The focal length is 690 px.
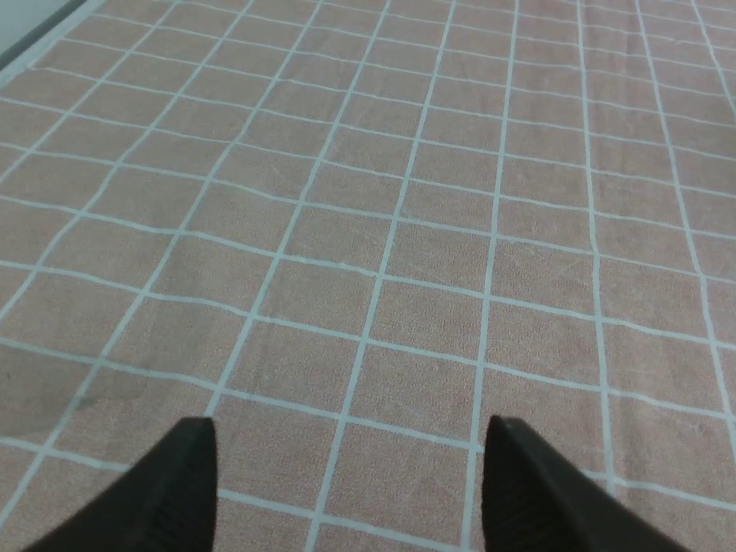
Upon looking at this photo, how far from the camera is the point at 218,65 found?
16.24 inches

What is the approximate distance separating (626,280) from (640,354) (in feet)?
0.142

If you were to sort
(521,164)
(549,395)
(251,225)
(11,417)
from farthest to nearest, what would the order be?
(521,164), (251,225), (549,395), (11,417)

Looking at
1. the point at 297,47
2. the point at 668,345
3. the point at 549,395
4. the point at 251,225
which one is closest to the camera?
the point at 549,395

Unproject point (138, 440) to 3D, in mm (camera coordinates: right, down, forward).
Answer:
(-76, 55, 225)

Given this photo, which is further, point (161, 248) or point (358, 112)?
point (358, 112)

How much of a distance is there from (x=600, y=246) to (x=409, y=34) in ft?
0.717

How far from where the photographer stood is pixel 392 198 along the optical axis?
1.104ft

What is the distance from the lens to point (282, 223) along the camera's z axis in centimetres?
31.4

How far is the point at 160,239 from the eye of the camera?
0.972 feet

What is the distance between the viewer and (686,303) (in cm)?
30.7

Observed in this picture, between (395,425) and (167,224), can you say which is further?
(167,224)

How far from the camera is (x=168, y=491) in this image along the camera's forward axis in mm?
88

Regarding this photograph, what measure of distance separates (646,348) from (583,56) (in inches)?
10.19

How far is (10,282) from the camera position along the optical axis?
0.880 ft

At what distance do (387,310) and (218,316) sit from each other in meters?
0.068

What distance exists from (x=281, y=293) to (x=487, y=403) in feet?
0.302

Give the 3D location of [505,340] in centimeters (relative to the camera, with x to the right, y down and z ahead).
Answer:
(5.4, 2.6, 27.8)

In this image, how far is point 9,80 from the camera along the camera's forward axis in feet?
1.230

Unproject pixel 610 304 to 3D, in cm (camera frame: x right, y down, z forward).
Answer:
(10.2, 1.2, 30.1)

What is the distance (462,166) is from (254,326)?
0.154 metres

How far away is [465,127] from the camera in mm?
392

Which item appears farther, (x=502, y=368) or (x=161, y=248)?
(x=161, y=248)
